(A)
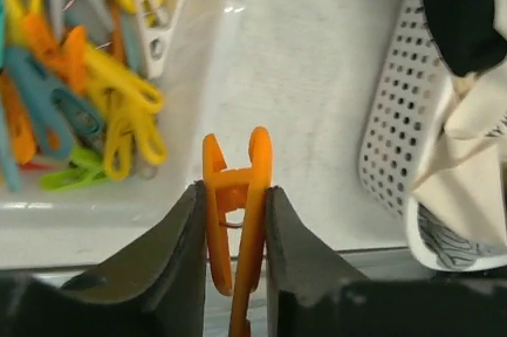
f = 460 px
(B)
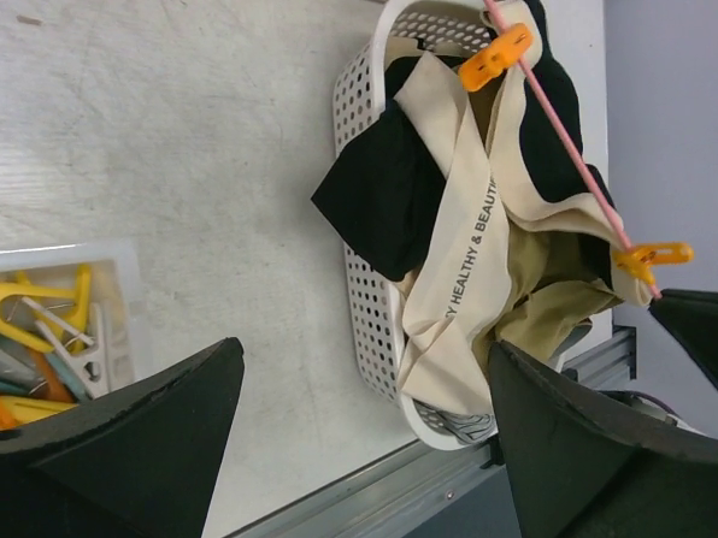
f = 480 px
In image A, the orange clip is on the left.
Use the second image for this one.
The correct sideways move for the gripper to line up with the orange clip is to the right.
